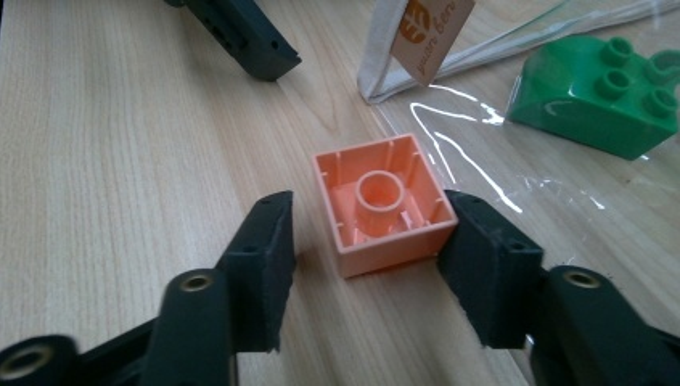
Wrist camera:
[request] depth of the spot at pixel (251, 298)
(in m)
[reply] about 0.067 meters
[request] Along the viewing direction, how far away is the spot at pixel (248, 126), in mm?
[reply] about 137 millimeters
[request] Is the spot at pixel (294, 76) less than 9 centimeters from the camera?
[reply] no
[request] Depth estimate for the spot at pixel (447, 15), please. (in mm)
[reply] about 94 millimeters
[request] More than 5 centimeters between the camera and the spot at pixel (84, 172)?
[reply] yes
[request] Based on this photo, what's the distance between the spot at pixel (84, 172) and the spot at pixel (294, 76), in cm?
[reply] about 9.0 centimeters
